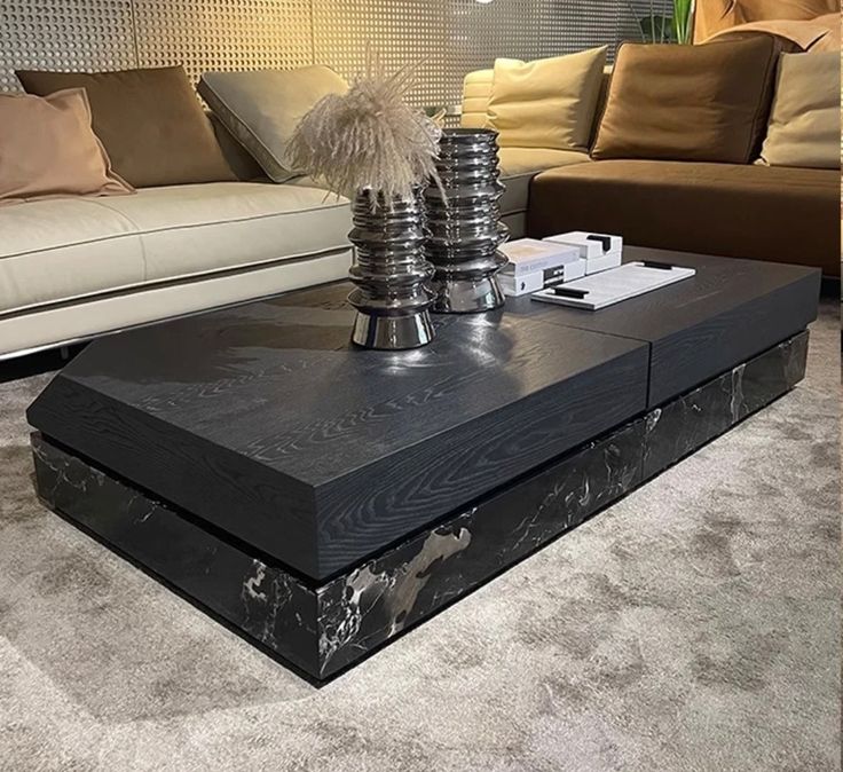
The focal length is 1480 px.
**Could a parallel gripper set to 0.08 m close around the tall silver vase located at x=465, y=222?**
No

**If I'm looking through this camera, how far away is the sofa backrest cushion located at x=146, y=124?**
4.10 m

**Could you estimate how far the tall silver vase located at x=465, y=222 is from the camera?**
2.97 m

